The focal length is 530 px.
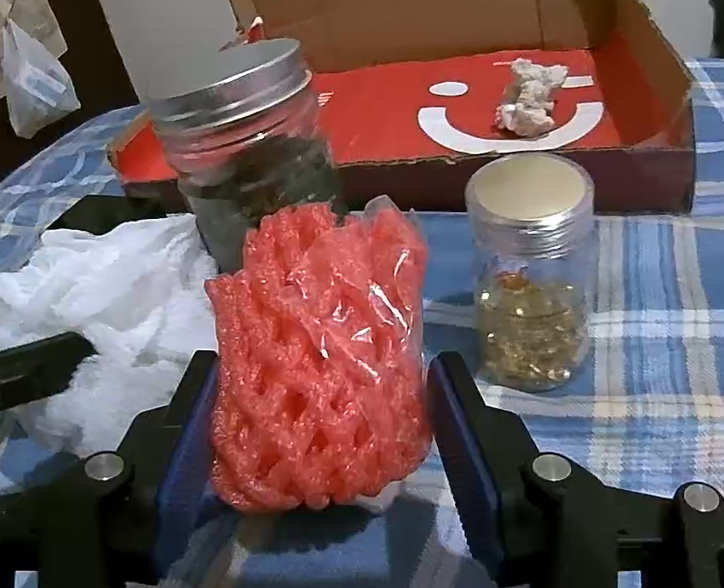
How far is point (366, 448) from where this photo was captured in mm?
100

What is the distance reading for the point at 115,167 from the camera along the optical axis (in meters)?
0.324

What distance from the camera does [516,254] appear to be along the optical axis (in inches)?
5.88

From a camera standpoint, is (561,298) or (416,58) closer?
(561,298)

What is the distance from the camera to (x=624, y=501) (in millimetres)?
73

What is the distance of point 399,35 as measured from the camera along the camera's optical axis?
1.504 feet

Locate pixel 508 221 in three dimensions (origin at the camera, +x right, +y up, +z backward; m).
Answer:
(0.042, 0.020, -0.144)

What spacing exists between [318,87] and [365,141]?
0.518ft

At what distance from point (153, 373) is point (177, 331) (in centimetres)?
1.5

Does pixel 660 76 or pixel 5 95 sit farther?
pixel 5 95

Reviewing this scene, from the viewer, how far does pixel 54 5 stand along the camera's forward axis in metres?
1.233

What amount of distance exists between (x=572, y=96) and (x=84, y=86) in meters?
1.566

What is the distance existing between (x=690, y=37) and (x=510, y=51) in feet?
3.202

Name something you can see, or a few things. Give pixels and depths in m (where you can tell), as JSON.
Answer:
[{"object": "red foam net sleeve", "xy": [319, 360]}, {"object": "large metal-lidded jar", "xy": [250, 147], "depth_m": 0.154}, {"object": "pale plush", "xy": [532, 95], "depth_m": 0.298}]

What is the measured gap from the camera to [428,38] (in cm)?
45.3

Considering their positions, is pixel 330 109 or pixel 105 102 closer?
pixel 330 109

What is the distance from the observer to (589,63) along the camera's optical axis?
0.389 m

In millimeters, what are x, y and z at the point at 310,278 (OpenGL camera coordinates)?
(-11, 3, -110)
